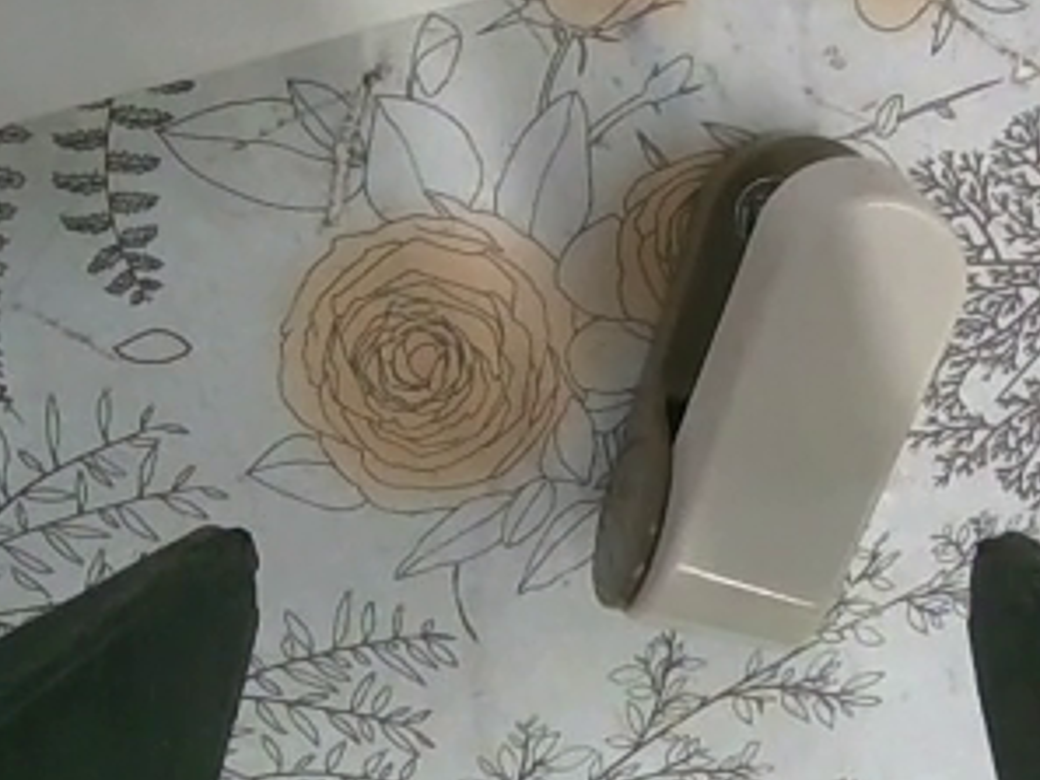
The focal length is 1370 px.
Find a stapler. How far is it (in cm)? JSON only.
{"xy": [821, 278], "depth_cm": 14.8}
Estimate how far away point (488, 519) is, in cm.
19.0
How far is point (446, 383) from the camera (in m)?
0.18
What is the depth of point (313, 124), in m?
0.17
